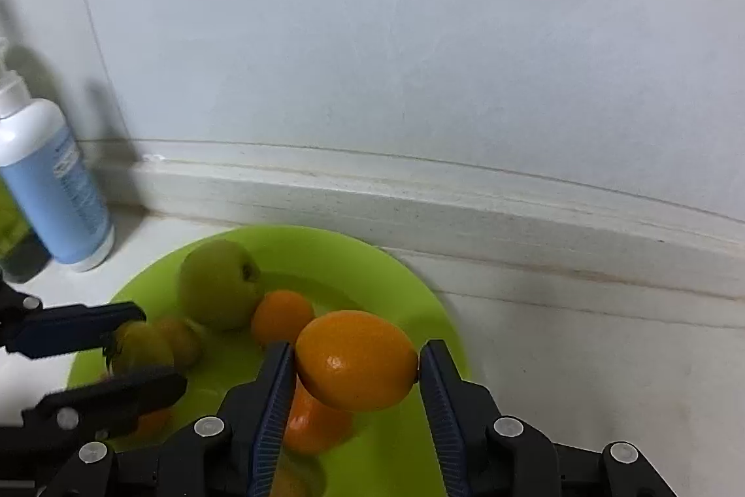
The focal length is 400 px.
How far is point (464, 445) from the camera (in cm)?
7.2
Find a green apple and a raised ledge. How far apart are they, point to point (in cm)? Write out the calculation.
Green apple: pixel (217, 283), depth ≈ 19.7 cm
Raised ledge: pixel (482, 198), depth ≈ 23.3 cm
Difference in the image plane ≈ 15.4 cm
Depth difference = 23.3 - 19.7 = 3.6 cm
Distance = √(difference in the image plane² + depth difference²) = √(15.4² + 3.6²) = 15.8 cm
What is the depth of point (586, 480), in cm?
6.1
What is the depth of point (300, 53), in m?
0.20
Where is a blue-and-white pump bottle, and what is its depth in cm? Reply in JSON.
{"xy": [47, 178], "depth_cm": 20.3}
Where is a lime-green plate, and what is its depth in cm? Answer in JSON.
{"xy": [417, 308], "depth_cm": 21.3}
